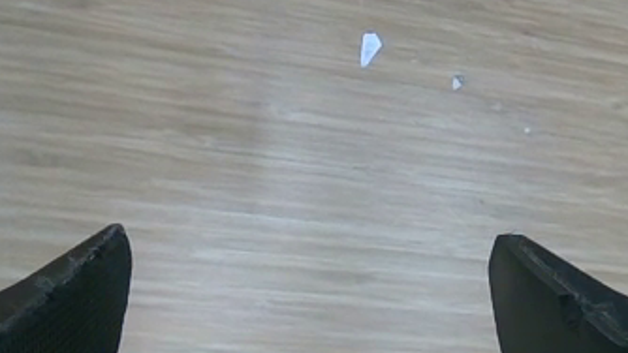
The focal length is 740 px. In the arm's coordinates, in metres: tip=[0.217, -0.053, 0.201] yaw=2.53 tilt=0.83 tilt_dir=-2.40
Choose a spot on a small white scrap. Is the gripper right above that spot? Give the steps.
Small white scrap: pixel (371, 44)
Where the gripper would land: (220, 165)
Error right in the image ≈ 0.070 m
Error up in the image ≈ 0.055 m
Image right, in the arm's axes = (cos(yaw), sin(yaw)) = (cos(2.53), sin(2.53)) = (-0.819, 0.574)
Image up, in the arm's axes = (-sin(yaw), cos(yaw)) = (-0.574, -0.819)
Move = error right × image right + error up × image up = 0.070 × (-0.819, 0.574) + 0.055 × (-0.574, -0.819) = (-0.089, -0.005) m
New position = tip + move = (0.217, -0.053) + (-0.089, -0.005) = (0.128, -0.058) m
Distance to move = √((-0.089)² + (-0.005)²) = 0.089 m
Lined up (within 0.02 m)? 0.089 ≥ 0.02, so no
